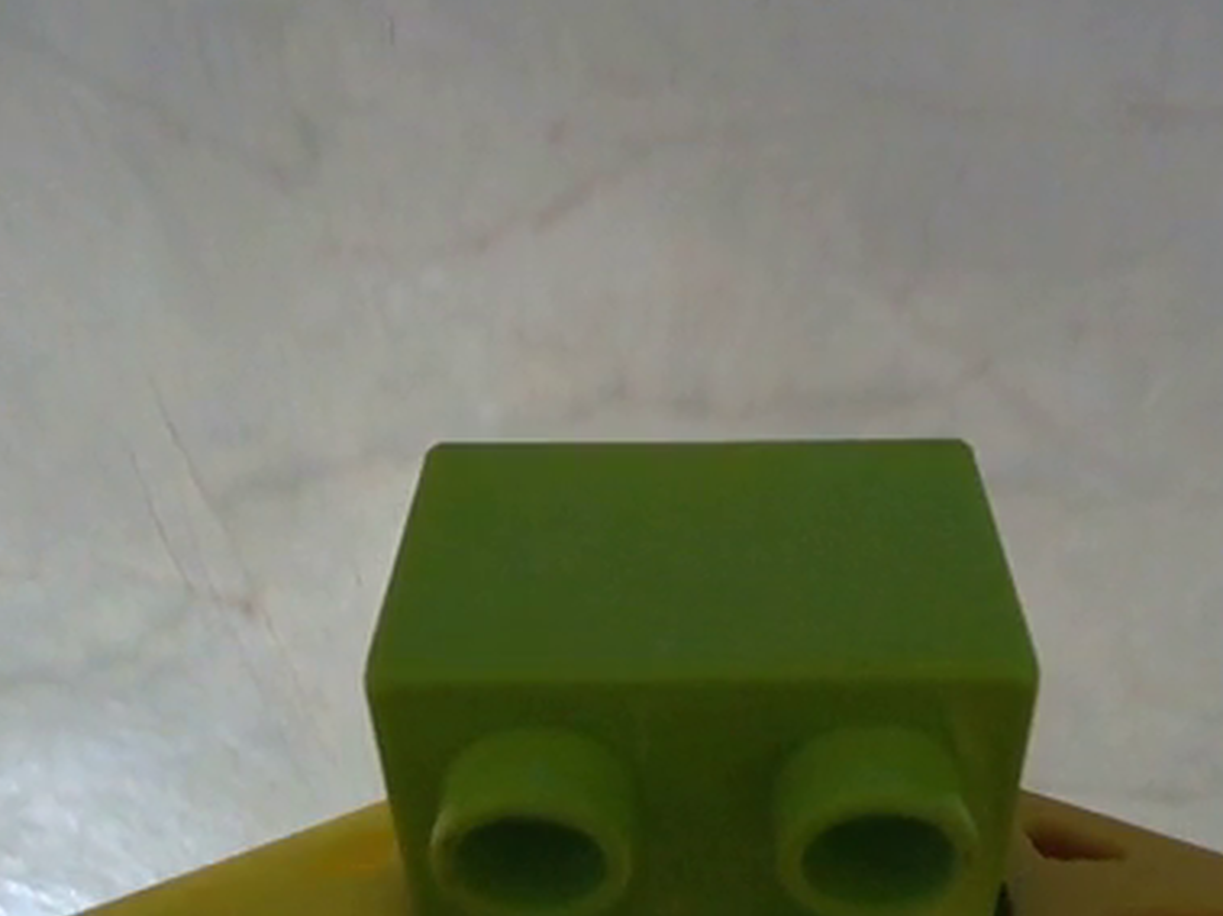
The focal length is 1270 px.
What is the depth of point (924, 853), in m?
0.063
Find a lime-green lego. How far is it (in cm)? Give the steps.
Position in the image: (698, 695)
Edges: (392, 795), (1014, 795)
Size in pixels = 1014 - 392 = 622 px
Real size ≈ 3.1 cm
Distance from the camera = focal length · real size / size in pixels = 1270 · 3.1 / 622 = 6.3 cm
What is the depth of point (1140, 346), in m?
0.166
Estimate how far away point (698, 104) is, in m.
0.163
